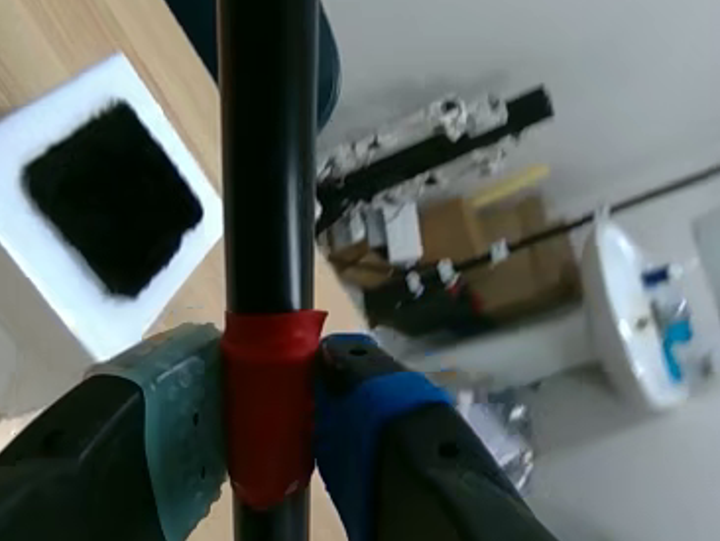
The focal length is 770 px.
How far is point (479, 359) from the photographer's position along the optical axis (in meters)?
2.308

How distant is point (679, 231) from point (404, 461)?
96.07 inches

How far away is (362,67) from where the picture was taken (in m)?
1.865

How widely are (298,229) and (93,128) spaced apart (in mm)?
312

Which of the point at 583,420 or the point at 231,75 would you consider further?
the point at 583,420

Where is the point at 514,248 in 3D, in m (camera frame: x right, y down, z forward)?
(0.384, -0.051, 1.942)

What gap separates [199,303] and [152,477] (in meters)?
0.448

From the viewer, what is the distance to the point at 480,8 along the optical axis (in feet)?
5.646

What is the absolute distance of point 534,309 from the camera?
2249 mm

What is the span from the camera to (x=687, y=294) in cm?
231.4

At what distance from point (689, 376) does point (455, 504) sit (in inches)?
94.40

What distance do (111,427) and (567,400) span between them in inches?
95.52

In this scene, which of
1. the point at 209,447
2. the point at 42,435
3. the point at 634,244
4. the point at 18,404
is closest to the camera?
the point at 42,435

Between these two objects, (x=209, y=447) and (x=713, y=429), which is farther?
(x=713, y=429)

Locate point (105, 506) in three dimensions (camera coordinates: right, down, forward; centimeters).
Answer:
(-2.8, 2.6, 8.3)

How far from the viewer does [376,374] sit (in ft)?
0.323

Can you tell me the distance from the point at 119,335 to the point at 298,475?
26.3 cm

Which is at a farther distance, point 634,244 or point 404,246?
point 634,244

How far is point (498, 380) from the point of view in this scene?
7.844 ft

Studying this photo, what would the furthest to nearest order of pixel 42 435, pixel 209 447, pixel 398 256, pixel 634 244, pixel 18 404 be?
pixel 634 244, pixel 398 256, pixel 18 404, pixel 209 447, pixel 42 435

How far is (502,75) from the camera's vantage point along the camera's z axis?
189.6 centimetres

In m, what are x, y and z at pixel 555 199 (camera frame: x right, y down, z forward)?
(0.594, -0.212, 2.383)

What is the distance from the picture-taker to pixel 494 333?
229.8 cm
